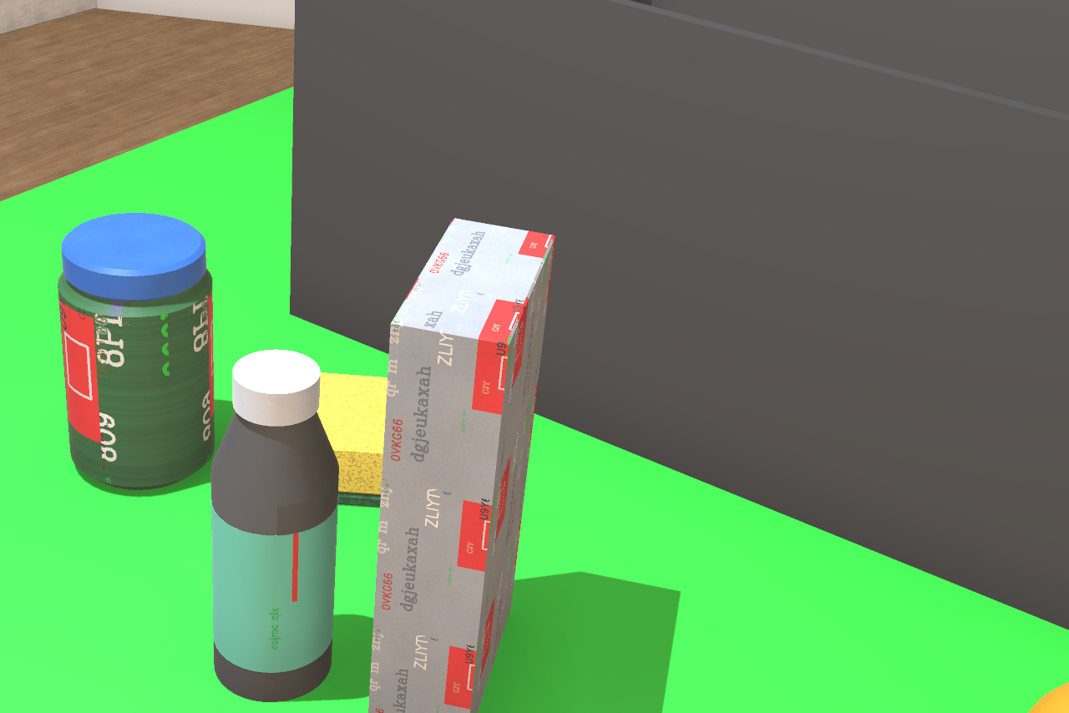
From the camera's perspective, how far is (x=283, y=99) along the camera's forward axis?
1089mm

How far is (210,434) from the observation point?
65.3cm

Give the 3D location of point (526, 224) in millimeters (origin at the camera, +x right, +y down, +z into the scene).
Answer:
(-4, -65, 689)

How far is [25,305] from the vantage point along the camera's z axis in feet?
2.545

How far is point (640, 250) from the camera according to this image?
661 millimetres

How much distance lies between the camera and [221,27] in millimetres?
4032

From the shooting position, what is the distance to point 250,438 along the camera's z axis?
48.7 centimetres

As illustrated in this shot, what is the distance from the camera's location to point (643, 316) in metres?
0.674

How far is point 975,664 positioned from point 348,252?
1.235 ft

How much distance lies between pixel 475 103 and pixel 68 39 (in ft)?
11.320

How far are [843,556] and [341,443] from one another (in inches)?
9.30

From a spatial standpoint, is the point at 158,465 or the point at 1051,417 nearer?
the point at 1051,417

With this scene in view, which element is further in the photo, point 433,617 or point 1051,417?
point 1051,417

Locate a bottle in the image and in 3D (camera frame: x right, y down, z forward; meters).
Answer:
(274, 532), at (-0.091, 0.062, 0.496)

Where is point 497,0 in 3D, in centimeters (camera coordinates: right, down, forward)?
(-1.7, -16.3, 64.8)

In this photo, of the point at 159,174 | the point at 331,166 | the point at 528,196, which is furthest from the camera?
the point at 159,174

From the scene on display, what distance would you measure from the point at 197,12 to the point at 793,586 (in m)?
3.770

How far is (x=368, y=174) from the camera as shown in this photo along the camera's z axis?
72.8cm
